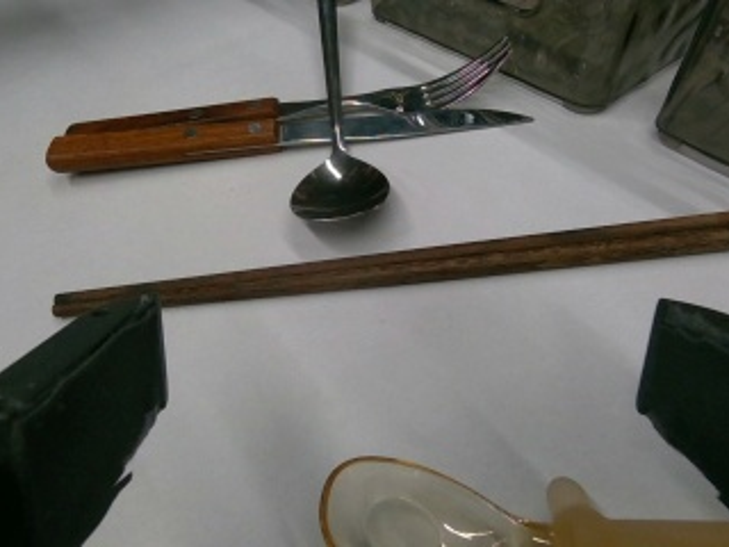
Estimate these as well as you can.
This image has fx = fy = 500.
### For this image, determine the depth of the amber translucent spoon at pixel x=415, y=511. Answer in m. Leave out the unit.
0.116

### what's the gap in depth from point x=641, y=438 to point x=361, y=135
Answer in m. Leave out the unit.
0.084

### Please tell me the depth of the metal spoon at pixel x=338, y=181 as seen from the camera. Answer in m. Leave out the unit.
0.176

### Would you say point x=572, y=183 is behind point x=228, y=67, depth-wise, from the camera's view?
No.

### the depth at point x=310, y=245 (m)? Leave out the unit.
0.175

